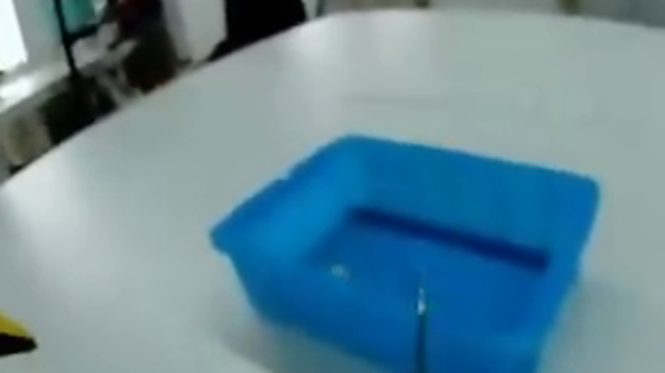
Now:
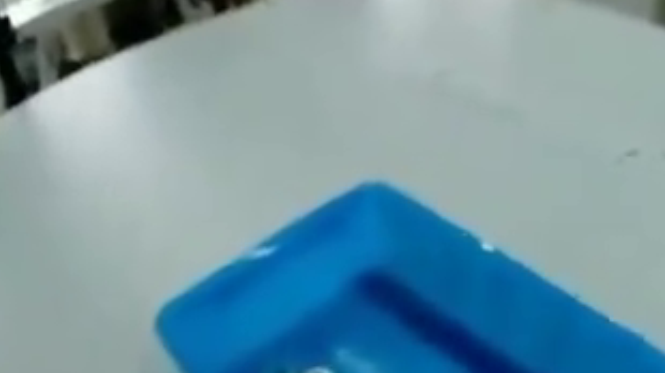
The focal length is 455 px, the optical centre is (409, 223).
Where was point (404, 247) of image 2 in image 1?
[379, 174]
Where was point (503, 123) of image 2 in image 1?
[433, 104]
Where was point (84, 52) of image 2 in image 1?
[25, 156]
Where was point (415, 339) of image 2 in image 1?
[403, 238]
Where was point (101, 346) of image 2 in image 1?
[147, 313]
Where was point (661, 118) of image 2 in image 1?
[564, 76]
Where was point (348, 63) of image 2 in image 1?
[295, 92]
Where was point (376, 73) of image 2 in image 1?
[321, 94]
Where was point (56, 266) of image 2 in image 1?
[87, 277]
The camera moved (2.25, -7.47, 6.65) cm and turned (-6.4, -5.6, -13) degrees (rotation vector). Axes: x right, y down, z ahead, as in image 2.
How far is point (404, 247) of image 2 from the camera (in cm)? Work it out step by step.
In image 1: (379, 174)
Lens distortion: small
With the camera's turn undone = (379, 174) rotated by (6.4, 5.6, 13) degrees = (441, 122)
Disparity in y = 122 - 247 = -125 px
Pixels from centre = 122 - 223 = -101 px
Depth = (focal length × move down - pixels from centre × move ahead) / disparity = (455 × (-7.47) - (-101) × 6.65) / (-125) = (-3398.85 - (-671.65)) / (-125) = -2727.2 / (-125) = 21.8 cm
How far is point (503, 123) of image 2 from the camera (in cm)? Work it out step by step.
In image 1: (433, 104)
Lens distortion: small
With the camera's turn undone = (433, 104) rotated by (6.4, 5.6, 13) degrees = (513, 60)
Disparity in y = 60 - 123 = -63 px
Pixels from centre = 60 - 223 = -163 px
Depth = (focal length × move down - pixels from centre × move ahead) / disparity = (455 × (-7.47) - (-163) × 6.65) / (-63) = (-3398.85 - (-1083.95)) / (-63) = -2314.9 / (-63) = 36.7 cm
